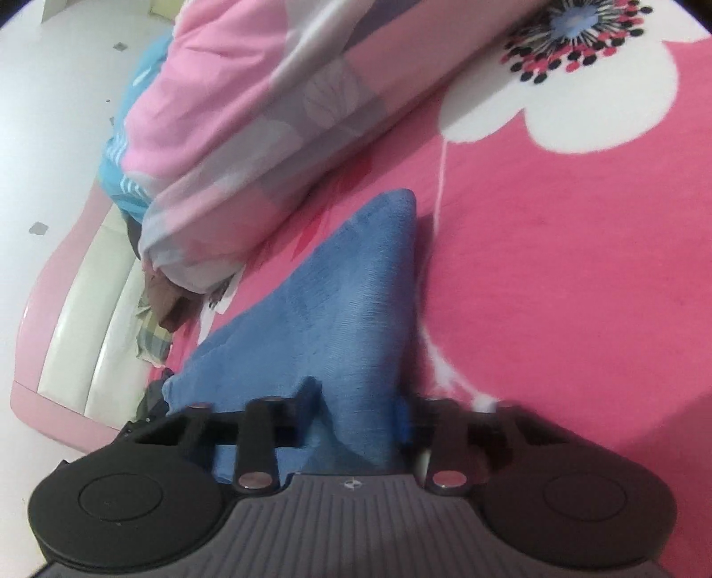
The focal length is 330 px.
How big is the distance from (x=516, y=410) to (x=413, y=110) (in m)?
0.254

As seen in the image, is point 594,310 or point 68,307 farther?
point 68,307

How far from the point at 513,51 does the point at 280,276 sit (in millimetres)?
302

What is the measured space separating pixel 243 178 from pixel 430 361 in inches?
9.56

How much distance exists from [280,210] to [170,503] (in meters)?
0.343

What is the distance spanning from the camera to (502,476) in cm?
5.4

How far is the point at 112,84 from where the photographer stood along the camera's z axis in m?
1.076

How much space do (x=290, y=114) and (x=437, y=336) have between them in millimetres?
193

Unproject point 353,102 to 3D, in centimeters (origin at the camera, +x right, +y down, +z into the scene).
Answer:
(0.1, -15.1, 21.5)

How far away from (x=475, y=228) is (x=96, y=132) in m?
1.661

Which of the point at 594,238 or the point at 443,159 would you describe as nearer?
the point at 594,238

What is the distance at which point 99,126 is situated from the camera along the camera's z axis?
101.8 cm

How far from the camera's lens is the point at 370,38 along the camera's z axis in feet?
0.540

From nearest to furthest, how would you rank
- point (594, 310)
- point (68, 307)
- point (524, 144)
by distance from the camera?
point (594, 310)
point (524, 144)
point (68, 307)

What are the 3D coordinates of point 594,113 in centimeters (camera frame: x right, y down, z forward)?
(11.5, -9.1, 10.6)

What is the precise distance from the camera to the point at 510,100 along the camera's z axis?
159 millimetres

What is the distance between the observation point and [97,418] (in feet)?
2.553

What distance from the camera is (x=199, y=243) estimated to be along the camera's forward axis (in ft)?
1.318

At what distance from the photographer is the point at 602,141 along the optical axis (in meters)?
0.101

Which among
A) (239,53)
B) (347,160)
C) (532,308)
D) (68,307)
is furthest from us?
(68,307)

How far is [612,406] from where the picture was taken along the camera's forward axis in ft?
0.234

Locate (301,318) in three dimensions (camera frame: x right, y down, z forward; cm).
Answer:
(-3.0, 0.9, 19.5)
